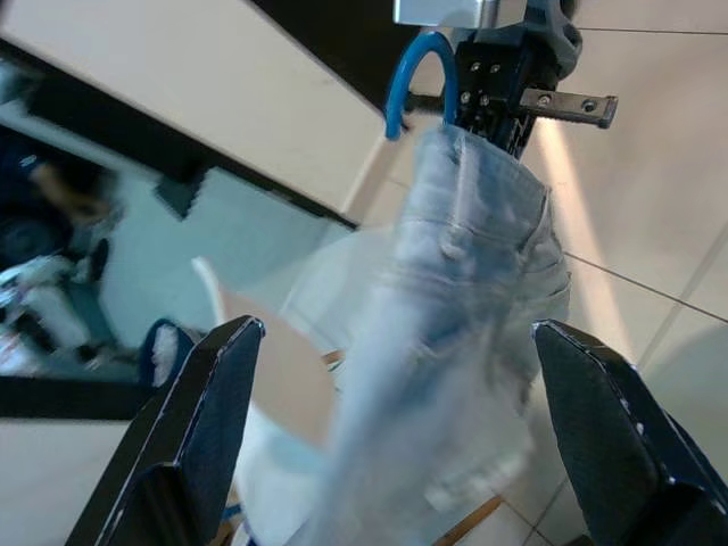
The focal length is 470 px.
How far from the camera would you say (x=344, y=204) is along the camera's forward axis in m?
1.357

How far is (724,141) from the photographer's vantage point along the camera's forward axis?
0.878 m

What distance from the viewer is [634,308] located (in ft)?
2.981

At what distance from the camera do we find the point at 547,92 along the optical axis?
0.786ft

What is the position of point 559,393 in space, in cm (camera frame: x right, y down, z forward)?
(4.3, 2.7, 10.1)

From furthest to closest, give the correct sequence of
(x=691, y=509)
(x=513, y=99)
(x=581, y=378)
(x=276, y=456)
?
(x=276, y=456)
(x=513, y=99)
(x=581, y=378)
(x=691, y=509)

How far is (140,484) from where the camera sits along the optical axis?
65 mm

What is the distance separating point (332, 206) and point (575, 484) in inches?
50.27

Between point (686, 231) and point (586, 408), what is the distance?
998mm

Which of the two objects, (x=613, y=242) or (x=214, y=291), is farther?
(x=613, y=242)

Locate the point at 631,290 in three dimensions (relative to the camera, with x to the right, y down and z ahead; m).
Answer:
(0.536, 0.036, 0.917)

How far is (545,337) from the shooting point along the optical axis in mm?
109

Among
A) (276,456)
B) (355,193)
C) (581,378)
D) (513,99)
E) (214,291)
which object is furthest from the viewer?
(355,193)

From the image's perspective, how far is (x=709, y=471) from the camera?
6.7cm

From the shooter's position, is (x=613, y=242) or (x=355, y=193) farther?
(x=355, y=193)

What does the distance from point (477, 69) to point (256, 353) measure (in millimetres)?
211

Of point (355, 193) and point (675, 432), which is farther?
point (355, 193)

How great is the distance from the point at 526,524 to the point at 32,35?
134.2cm

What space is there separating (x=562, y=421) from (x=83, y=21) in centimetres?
111.1

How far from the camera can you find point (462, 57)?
10.04 inches

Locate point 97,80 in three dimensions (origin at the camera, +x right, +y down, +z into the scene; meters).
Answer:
(-0.547, -0.392, 0.922)

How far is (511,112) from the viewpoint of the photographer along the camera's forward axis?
0.248 meters

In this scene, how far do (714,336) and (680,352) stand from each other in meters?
0.063
